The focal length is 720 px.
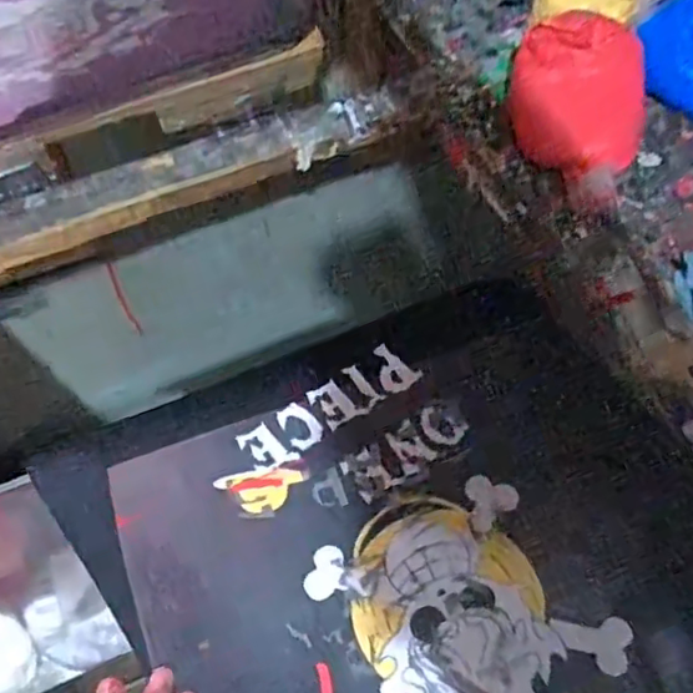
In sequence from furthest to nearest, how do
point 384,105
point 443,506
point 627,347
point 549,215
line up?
point 384,105 > point 549,215 > point 627,347 > point 443,506

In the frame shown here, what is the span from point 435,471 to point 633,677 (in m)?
0.17

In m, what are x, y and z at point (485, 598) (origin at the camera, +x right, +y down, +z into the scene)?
(0.085, 0.154, 0.423)

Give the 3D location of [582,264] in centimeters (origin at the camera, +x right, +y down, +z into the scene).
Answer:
(18.0, -5.9, 56.3)

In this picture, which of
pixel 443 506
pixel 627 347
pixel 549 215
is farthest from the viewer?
pixel 549 215

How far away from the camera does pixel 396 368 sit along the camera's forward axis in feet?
1.66

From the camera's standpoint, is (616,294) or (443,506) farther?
(616,294)

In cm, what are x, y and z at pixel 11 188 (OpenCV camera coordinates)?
(-26.0, -11.9, 58.5)

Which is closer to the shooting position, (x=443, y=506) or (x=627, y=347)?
(x=443, y=506)

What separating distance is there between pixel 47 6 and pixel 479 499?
361 millimetres

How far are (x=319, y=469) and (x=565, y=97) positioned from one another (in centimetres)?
35.7

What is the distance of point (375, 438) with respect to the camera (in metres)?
0.48

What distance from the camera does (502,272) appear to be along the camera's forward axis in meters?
0.57

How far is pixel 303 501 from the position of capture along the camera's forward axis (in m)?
0.46

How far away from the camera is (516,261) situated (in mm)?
571

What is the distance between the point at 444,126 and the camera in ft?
2.12

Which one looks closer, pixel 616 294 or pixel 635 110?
pixel 616 294

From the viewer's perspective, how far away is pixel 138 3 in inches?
16.43

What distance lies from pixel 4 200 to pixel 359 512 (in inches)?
14.84

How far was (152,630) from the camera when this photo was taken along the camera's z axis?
0.41 m

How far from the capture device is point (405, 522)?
1.480 feet

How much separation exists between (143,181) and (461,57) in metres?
0.30

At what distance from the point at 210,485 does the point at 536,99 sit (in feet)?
1.32
